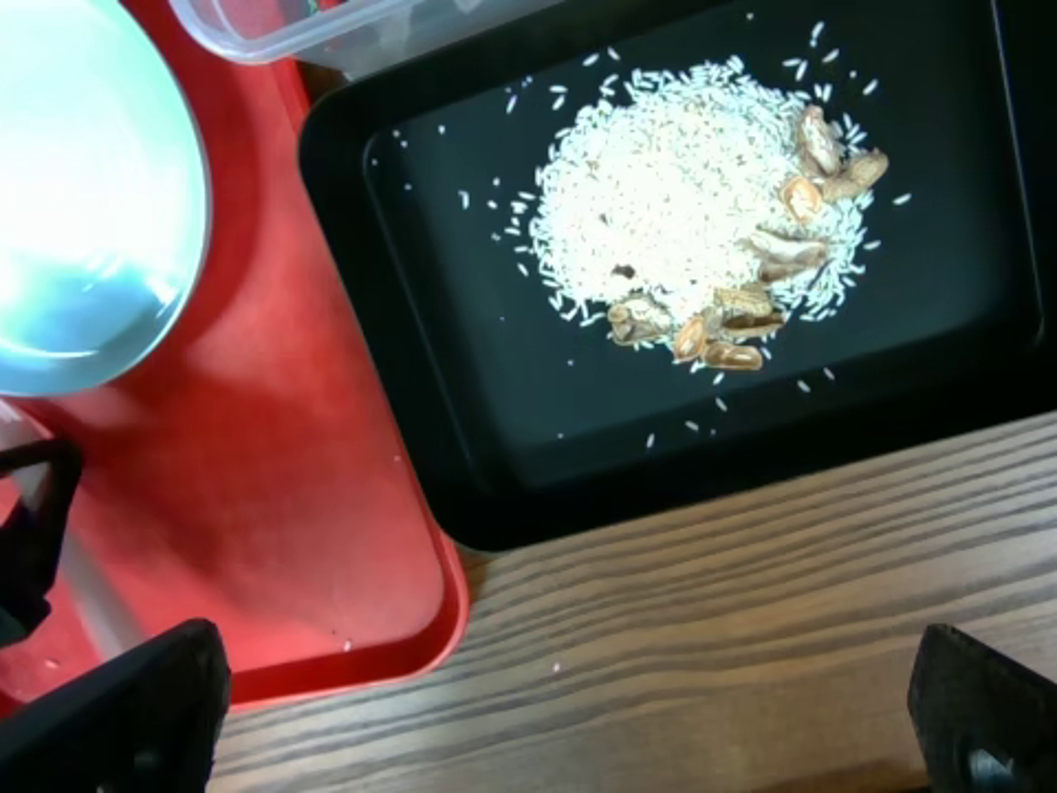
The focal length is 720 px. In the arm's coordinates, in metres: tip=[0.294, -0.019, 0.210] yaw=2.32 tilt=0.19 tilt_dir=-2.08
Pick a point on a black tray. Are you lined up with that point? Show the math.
Black tray: pixel (978, 338)
Going straight down, the gripper lands at: (601, 354)
Offset right in the picture ≈ 0.154 m
Offset up in the picture ≈ 0.010 m
Picture right, in the arm's axes = (cos(yaw), sin(yaw)) = (cos(2.32), sin(2.32)) = (-0.681, 0.732)
Picture up, in the arm's axes = (-sin(yaw), cos(yaw)) = (-0.732, -0.681)
Move = offset right × picture right + offset up × picture up = 0.154 × (-0.681, 0.732) + 0.010 × (-0.732, -0.681) = (-0.112, 0.106) m
Target = tip + move = (0.294, -0.019) + (-0.112, 0.106) = (0.182, 0.087) m
Length of the move = √((-0.112)² + 0.106²) = 0.154 m
Lined up (within 0.02 m)? 0.154 ≥ 0.02, so no
